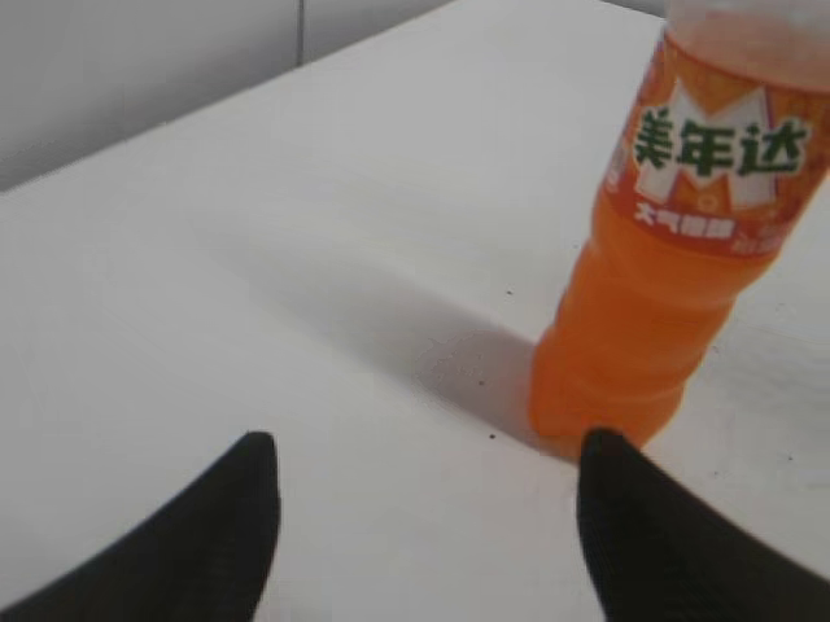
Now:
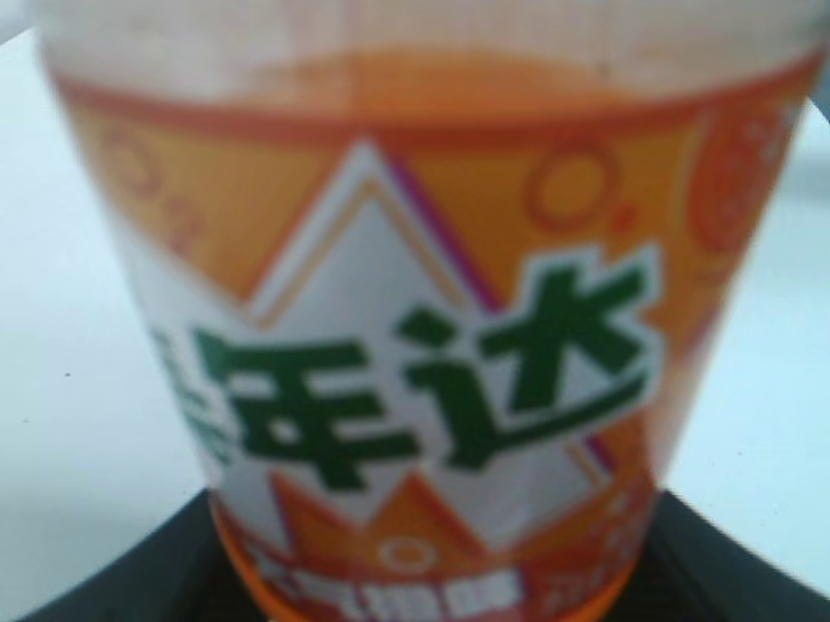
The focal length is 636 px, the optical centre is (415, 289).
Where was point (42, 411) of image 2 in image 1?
[540, 161]
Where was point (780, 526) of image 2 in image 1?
out of view
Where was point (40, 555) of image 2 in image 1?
[552, 206]
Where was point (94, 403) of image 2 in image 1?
[564, 166]
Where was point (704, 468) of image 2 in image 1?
out of view
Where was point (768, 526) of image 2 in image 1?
out of view
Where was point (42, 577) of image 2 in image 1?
[554, 212]
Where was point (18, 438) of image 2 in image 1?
[532, 167]
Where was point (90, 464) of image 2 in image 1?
[567, 185]
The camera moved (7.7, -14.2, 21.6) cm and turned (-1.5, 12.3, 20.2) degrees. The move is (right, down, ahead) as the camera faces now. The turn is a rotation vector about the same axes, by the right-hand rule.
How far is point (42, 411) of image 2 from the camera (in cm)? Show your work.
Match in image 1: (540, 161)
Lens distortion: small
Corrected for the turn = (540, 161) rotated by (1.5, -12.3, -20.2) degrees = (351, 134)
Shift in x = 351 - 42 = 309 px
Pixels from centre = 351 - 415 = -64 px
Depth = (focal length * move right - pixels from centre * move ahead) / shift = (636 * 7.7 - (-64) * 21.6) / 309 = (4897.2 - (-1382.4)) / 309 = 6279.6 / 309 = 20.3 cm
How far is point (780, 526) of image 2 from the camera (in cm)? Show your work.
Match in image 1: out of view, so can't triangulate
Depth by eye ~ 18.1 cm
